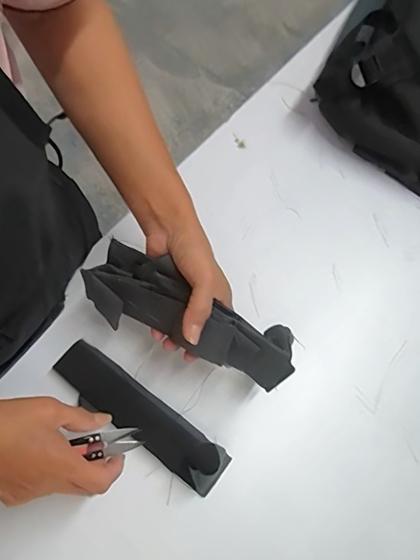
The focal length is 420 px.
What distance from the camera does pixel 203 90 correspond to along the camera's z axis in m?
1.770

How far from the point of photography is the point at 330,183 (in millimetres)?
547

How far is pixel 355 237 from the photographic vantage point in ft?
1.703

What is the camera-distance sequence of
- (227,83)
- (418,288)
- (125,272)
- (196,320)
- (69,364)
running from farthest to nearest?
1. (227,83)
2. (418,288)
3. (69,364)
4. (125,272)
5. (196,320)

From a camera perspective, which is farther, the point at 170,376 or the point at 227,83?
the point at 227,83

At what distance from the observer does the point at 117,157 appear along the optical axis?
35.0 cm

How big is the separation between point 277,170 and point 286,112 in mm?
104

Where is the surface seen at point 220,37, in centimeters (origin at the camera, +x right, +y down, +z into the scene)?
(4.3, -114.9, 210.9)

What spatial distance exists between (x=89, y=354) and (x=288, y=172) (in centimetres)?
33.8

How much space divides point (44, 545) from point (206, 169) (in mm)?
491

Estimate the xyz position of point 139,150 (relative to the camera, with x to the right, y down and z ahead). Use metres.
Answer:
(-0.058, -0.103, 0.344)

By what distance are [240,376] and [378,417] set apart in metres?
0.149

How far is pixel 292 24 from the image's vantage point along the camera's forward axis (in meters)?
2.149

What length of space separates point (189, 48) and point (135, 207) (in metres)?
2.013

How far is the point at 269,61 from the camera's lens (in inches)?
78.06

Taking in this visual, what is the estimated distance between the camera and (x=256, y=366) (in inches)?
14.49

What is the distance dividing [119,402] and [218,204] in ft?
0.904

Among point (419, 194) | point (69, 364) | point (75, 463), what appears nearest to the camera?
point (75, 463)

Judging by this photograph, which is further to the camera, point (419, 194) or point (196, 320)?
point (419, 194)

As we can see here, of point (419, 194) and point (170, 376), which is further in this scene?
point (419, 194)

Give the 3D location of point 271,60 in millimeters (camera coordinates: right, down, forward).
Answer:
(268, -978, 1983)

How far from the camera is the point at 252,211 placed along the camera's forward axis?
53.7cm

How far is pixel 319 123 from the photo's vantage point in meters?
0.594
